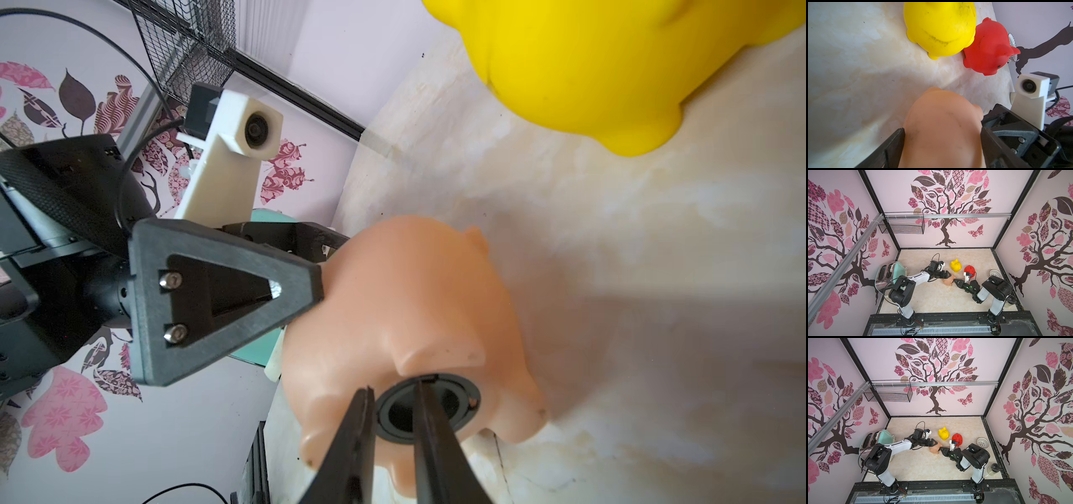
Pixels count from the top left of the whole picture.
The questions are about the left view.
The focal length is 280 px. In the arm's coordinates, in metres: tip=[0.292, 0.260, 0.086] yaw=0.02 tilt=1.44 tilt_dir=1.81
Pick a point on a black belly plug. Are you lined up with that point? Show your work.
Black belly plug: at (466, 405)
Going straight down, the gripper lands at: (455, 421)
Gap right in the picture ≈ 0.007 m
Gap up in the picture ≈ 0.003 m
Picture right, in the arm's axes = (cos(yaw), sin(yaw)) = (cos(0.02), sin(0.02)) = (1.000, 0.020)
Picture up, in the arm's axes = (-sin(yaw), cos(yaw)) = (-0.020, 1.000)
Move = gap right * picture right + gap up * picture up = 0.007 * (1.000, 0.020) + 0.003 * (-0.020, 1.000) = (0.007, 0.003) m
Goal = tip + move = (0.292, 0.260) + (0.007, 0.003) = (0.299, 0.263) m
Length of the move = sqrt(0.007^2 + 0.003^2) = 0.008 m
Lined up (within 0.02 m)? 0.008 < 0.02, so yes
